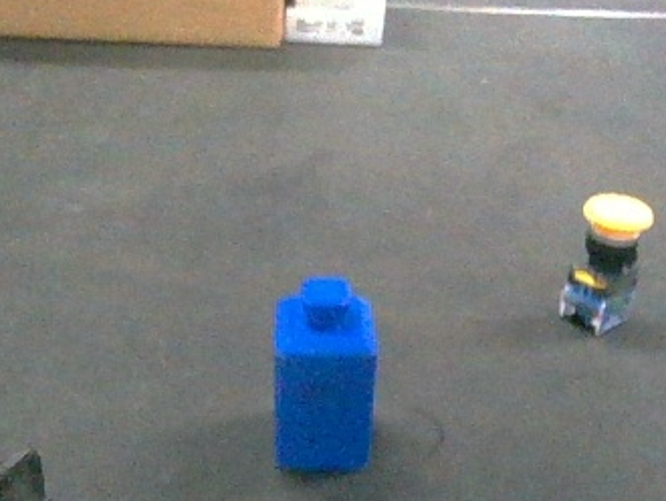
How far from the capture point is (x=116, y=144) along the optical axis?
2.638 ft

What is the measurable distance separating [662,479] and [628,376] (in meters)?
0.085

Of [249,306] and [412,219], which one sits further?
[412,219]

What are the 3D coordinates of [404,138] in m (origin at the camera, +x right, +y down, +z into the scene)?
(0.072, -0.113, 0.847)

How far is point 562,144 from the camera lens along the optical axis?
33.65 inches

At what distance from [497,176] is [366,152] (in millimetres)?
129

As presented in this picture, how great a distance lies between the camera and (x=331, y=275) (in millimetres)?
572

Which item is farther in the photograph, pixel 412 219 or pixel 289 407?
pixel 412 219

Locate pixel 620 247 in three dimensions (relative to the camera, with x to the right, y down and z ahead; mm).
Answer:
(169, -1, 489)

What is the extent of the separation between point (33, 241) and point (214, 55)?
22.26 inches

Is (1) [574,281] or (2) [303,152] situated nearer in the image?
(1) [574,281]

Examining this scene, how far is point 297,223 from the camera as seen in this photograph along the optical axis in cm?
65.3

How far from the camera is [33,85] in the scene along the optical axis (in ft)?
3.176

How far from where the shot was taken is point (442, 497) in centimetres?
37.9

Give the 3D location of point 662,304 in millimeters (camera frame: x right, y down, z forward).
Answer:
(219, 36, 549)

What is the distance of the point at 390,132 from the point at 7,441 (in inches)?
22.00

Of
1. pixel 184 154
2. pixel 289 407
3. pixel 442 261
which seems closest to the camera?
pixel 289 407

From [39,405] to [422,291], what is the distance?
257 millimetres

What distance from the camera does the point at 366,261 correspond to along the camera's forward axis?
1.952ft

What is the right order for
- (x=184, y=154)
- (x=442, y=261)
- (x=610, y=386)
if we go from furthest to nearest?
(x=184, y=154) > (x=442, y=261) > (x=610, y=386)

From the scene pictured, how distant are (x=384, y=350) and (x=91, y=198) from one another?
0.322 m

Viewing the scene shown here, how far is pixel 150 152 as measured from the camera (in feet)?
2.571

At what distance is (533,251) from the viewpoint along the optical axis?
61.7 centimetres
